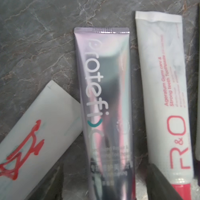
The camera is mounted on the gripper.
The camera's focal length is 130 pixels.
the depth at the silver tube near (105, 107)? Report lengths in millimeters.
Its depth is about 102 mm.
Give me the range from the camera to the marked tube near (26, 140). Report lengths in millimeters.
Somewhere near 105 mm.
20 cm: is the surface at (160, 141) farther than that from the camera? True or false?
false
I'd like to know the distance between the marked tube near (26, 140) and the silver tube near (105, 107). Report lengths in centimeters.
About 6.5 cm apart.
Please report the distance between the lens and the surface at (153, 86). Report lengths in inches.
I'd estimate 4.3 in.
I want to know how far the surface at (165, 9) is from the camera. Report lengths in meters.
I'd say 0.136 m.
